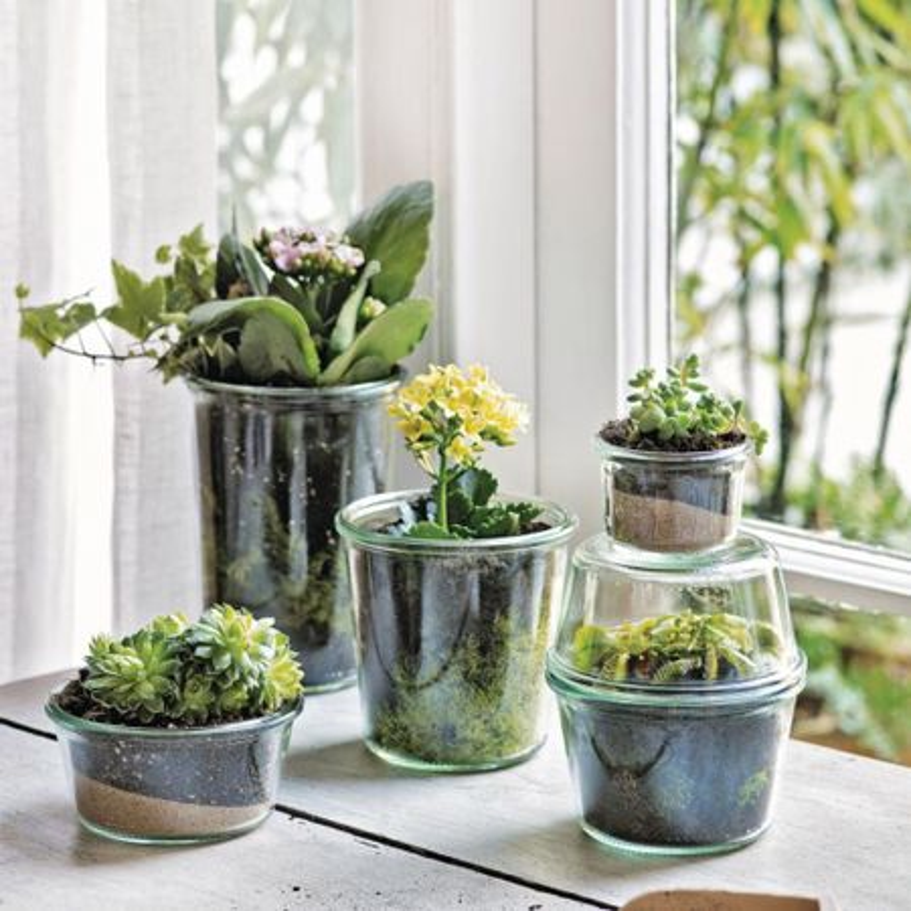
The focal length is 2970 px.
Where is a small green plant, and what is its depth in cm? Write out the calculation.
Location: (268, 302)
Opposite edges: (21, 335), (413, 278)
Size in pixels = sqrt((413 - 21)^2 + (335 - 278)^2) = 396 px
Physical size: about 20.4 cm
Distance from the camera = focal length * physical size / size in pixels = 2970 * 20.4 / 396 = 153.0 cm
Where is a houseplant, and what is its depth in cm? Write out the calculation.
Location: (278, 393)
Opposite edges: (270, 231), (310, 689)
Size in pixels = sqrt((310 - 270)^2 + (689 - 231)^2) = 460 px
Physical size: about 23.6 cm
Distance from the camera = focal length * physical size / size in pixels = 2970 * 23.6 / 460 = 152.4 cm
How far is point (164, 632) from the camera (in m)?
1.373
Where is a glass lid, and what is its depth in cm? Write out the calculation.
Location: (675, 620)
Opposite edges: (561, 622), (788, 618)
Size in pixels = sqrt((788 - 561)^2 + (622 - 618)^2) = 227 px
Physical size: about 10.4 cm
Distance from the camera = focal length * physical size / size in pixels = 2970 * 10.4 / 227 = 136.1 cm
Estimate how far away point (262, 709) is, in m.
1.365
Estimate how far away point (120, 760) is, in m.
1.346
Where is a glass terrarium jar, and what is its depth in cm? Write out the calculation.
Location: (290, 507)
Opposite edges: (282, 389), (306, 689)
Size in pixels = sqrt((306 - 282)^2 + (689 - 389)^2) = 301 px
Physical size: about 15.5 cm
Distance from the camera = focal length * physical size / size in pixels = 2970 * 15.5 / 301 = 152.9 cm
